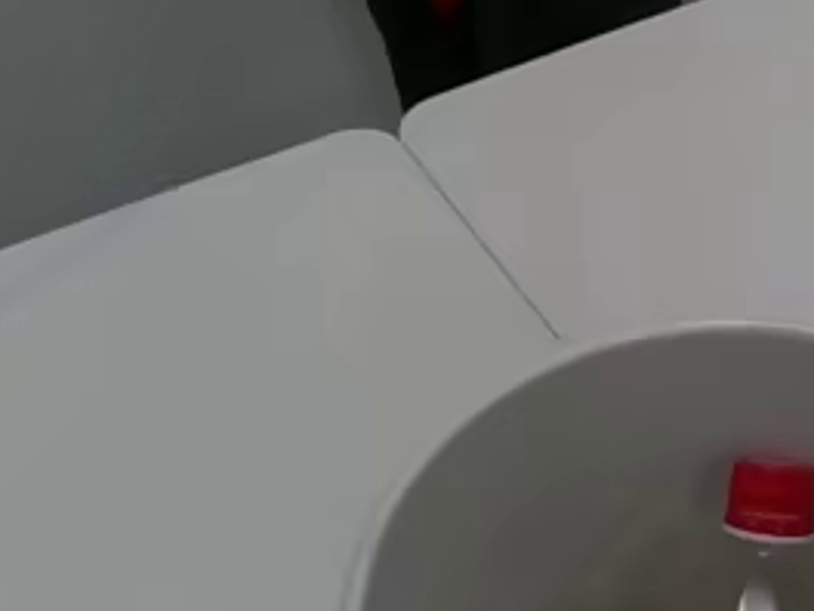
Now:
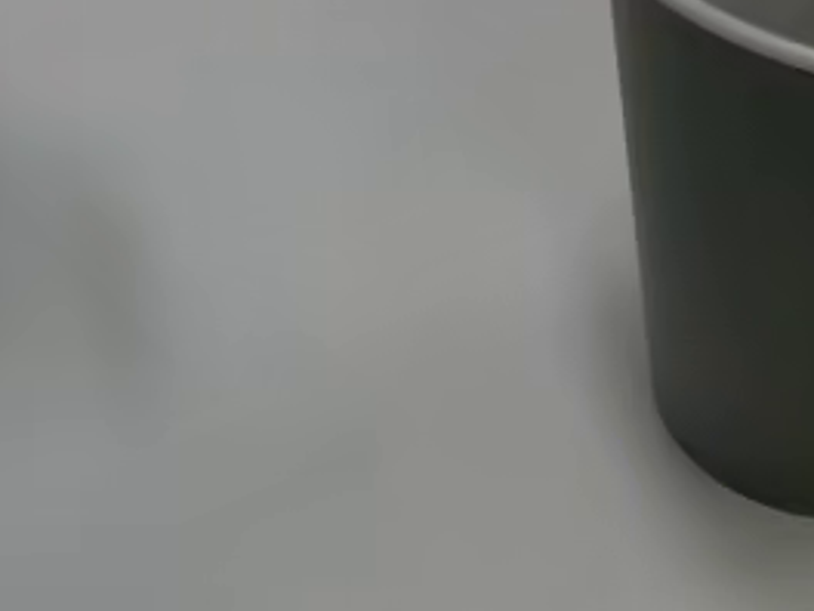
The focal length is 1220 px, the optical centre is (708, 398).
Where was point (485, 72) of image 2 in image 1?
[342, 540]
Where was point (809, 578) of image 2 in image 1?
out of view
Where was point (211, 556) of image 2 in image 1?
out of view
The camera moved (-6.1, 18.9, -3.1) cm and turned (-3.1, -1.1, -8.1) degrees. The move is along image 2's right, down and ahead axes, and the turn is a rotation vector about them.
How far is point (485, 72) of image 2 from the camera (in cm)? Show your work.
Same point in image 1: (342, 540)
Lens distortion: small
With the camera's turn undone = (342, 540) rotated by (3.1, 1.1, 8.1) degrees = (357, 422)
Disparity in y = 422 − 72 = 350 px
Pixels from centre = 422 − 398 = 24 px
Depth = (focal length × move down − pixels from centre × move ahead) ÷ disparity = (1220 × 18.9 − 24 × (-3.1)) ÷ 350 = (23058 − (-74.4)) ÷ 350 = 23132.4 ÷ 350 = 66.1 cm
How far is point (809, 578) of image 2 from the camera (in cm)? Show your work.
Same point in image 1: out of view, so can't triangulate
Depth by eye ≈ 46.9 cm
